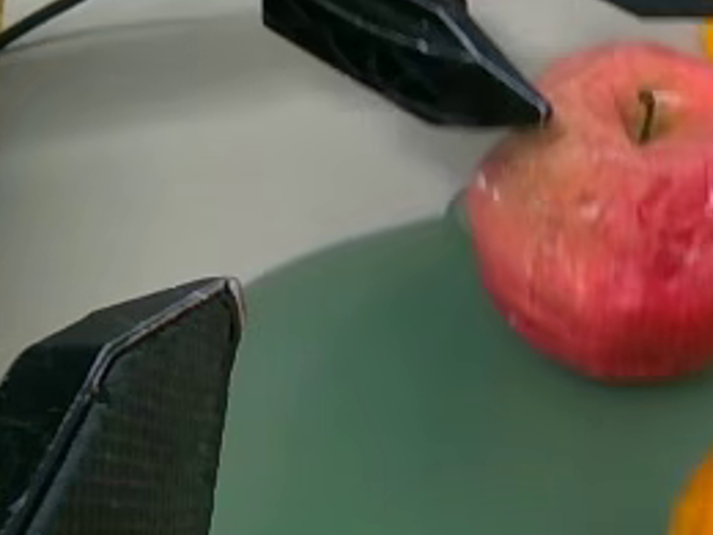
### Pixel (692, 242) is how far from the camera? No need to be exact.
23 cm

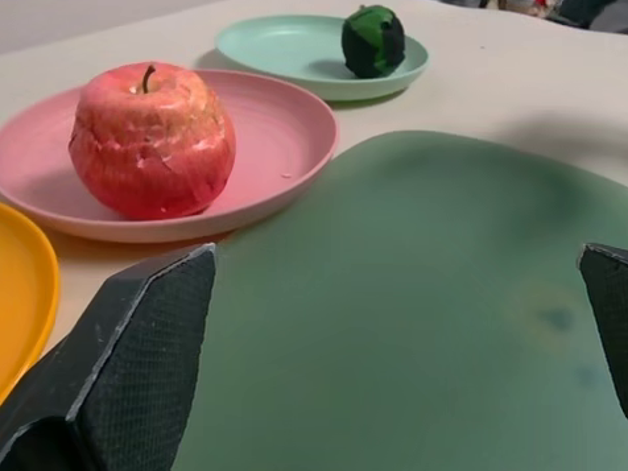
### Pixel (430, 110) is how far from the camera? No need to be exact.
41 cm

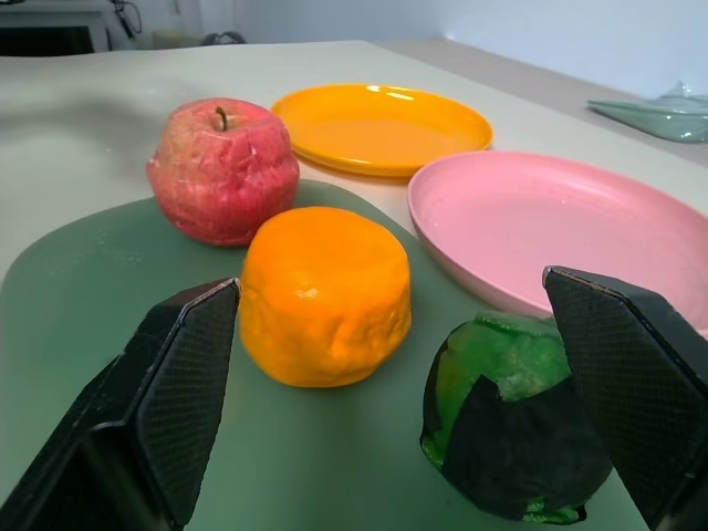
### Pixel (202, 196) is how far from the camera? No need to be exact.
21 cm

